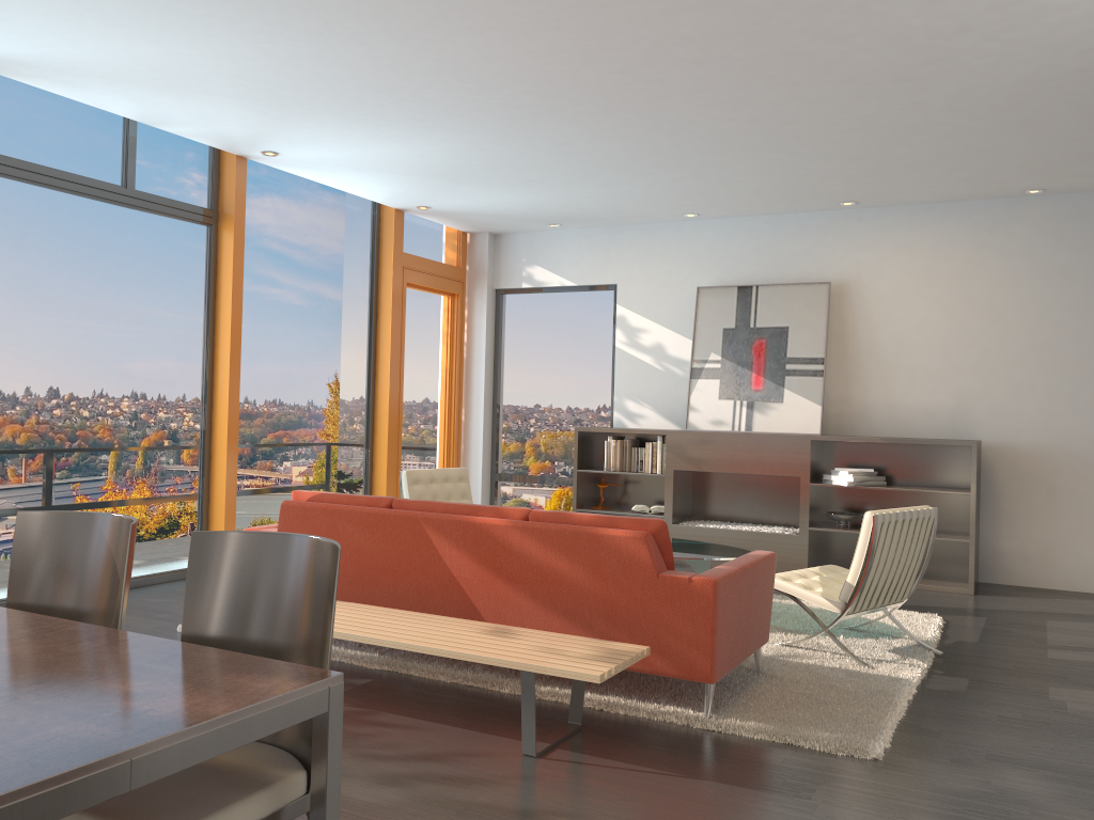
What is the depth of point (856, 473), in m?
7.766
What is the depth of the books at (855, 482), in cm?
777.5
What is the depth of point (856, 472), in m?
7.766
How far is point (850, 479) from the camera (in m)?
7.756
